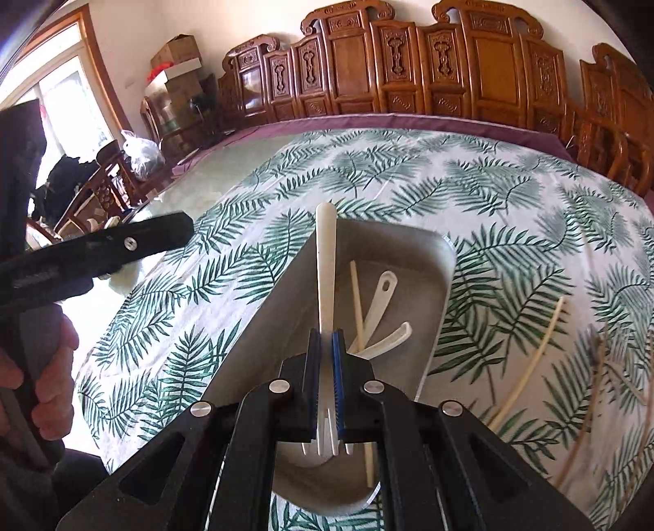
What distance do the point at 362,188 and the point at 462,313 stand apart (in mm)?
235

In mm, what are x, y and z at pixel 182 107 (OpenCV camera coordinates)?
(-1012, -1193, 1268)

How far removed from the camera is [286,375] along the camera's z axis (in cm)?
9.0

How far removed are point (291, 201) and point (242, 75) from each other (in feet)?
5.19

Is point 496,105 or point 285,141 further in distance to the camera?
point 496,105

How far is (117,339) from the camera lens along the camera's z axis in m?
0.27

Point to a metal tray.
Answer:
[433,262]

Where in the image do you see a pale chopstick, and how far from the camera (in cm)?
(357,298), 22.0 cm

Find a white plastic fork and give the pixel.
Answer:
(326, 266)

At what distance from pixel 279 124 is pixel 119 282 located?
4.145 feet

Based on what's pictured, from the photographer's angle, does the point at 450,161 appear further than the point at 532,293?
Yes

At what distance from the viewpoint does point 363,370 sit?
95 millimetres

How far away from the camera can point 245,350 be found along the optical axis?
0.17m

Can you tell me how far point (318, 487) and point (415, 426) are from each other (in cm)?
12.6

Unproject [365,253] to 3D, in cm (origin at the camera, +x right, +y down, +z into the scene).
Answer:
(3.8, -2.1, 23.7)

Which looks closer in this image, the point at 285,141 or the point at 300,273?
the point at 300,273

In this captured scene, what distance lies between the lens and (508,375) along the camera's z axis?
14.6 cm

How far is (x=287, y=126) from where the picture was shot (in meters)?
1.16

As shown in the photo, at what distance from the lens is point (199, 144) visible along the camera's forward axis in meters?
1.41

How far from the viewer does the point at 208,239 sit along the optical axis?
1.189 ft
